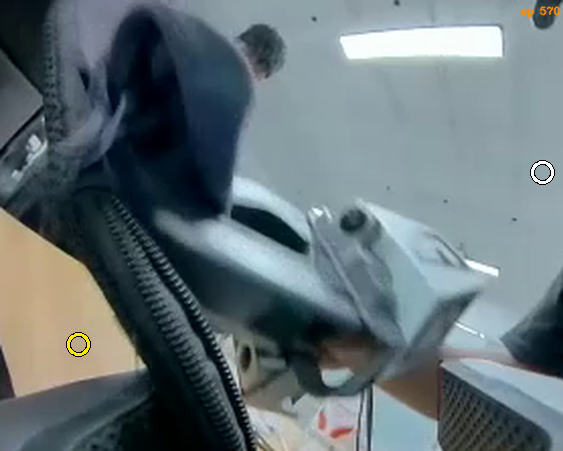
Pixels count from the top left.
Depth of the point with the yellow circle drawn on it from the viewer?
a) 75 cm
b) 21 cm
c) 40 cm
c) 40 cm
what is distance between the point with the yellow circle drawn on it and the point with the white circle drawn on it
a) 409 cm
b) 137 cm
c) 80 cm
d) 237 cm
a) 409 cm
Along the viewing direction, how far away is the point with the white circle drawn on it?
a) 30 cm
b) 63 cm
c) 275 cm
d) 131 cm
c) 275 cm
